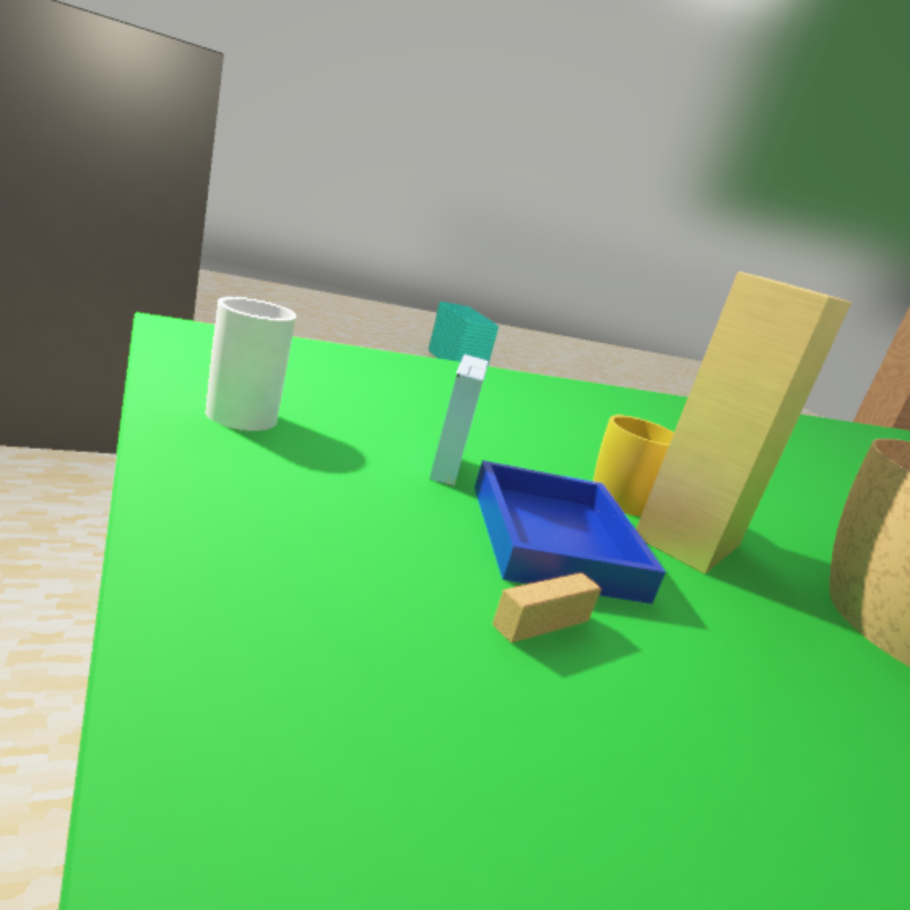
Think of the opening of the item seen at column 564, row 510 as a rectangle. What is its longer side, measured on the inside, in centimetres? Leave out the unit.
10.5
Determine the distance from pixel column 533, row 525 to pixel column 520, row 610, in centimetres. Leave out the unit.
12.3
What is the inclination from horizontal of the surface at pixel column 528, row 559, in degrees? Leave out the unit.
90
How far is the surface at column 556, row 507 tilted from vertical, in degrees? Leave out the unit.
89
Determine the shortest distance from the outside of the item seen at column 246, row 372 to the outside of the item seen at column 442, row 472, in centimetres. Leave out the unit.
11.6
